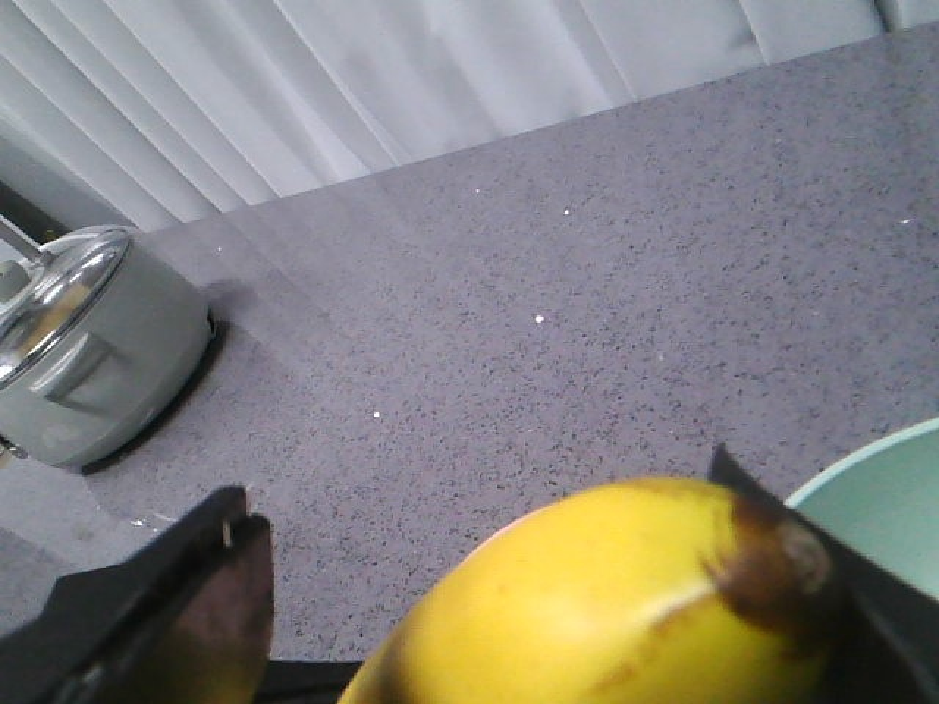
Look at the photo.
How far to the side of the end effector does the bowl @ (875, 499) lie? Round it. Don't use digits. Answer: Right: thirteen centimetres.
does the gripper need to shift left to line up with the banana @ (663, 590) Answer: No.
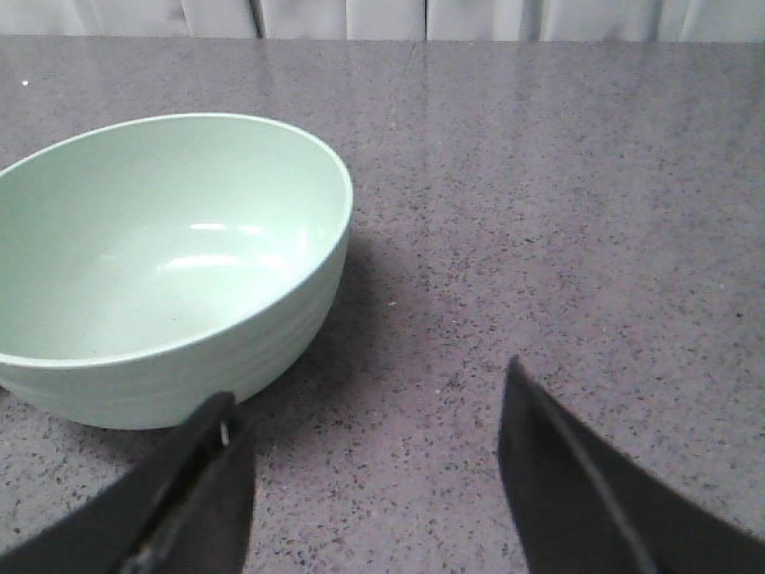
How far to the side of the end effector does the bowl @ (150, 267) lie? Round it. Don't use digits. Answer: Left: thirteen centimetres.
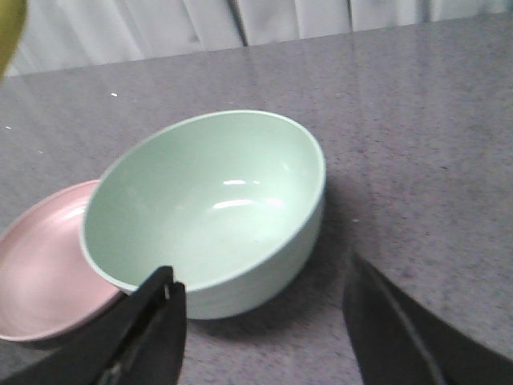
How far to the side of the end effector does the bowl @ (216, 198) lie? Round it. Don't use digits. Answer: Left: four centimetres.
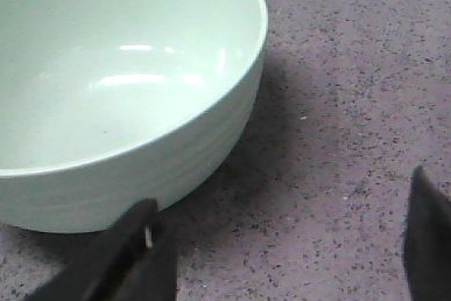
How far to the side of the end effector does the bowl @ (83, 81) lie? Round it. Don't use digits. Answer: Left: thirteen centimetres.
